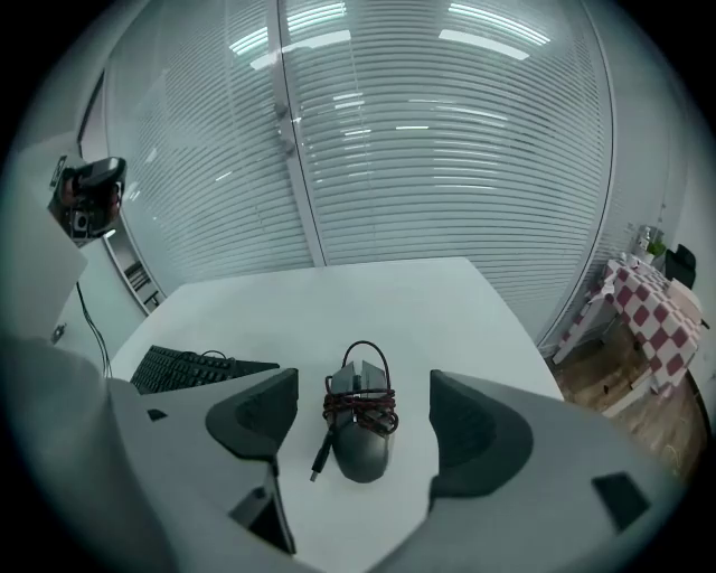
**Question:** Estimate the camera's range to the white table at pixel (335, 301). In centimeters, please. No need to be exact.
**Answer:** ~36 cm.

**Question:** how far away is the surface at (215, 292) from the camera in this shot
In centimeters, please. No need to be exact.
**Answer:** ~47 cm.

**Question:** Would you say the surface at (328, 155) sits under 20 cm away from the camera?
**Answer:** No.

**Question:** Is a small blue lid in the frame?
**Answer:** No.

